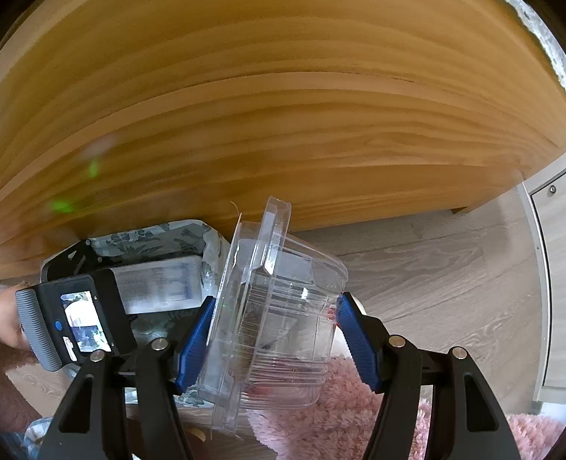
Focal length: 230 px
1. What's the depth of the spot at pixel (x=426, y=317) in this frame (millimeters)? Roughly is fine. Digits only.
403
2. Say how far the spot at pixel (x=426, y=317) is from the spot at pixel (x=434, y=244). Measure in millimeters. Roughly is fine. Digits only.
168
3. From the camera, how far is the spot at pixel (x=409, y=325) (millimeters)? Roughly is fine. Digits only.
398
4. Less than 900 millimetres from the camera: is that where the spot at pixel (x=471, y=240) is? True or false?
True.
